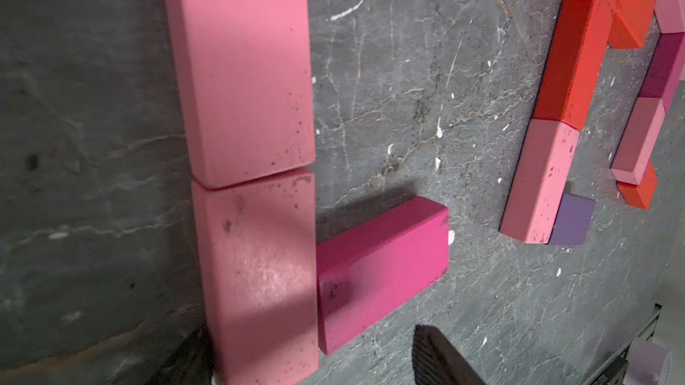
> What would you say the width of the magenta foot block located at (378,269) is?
Probably around 33 mm.
